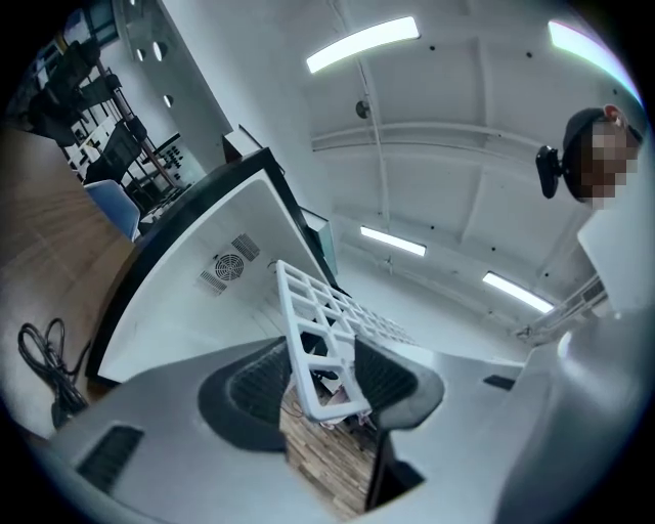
Euclidean the surface at (199, 278)–the surface at (285, 129) (m) = 3.06
the surface at (370, 131) z-depth (m) = 1.81
the surface at (199, 332) distance to camera (m) = 0.37
the surface at (199, 278) camera distance (m) = 0.34
straight-line distance the surface at (467, 290) to the surface at (199, 332) (m) = 3.75
measured depth of the surface at (457, 326) (m) = 2.32
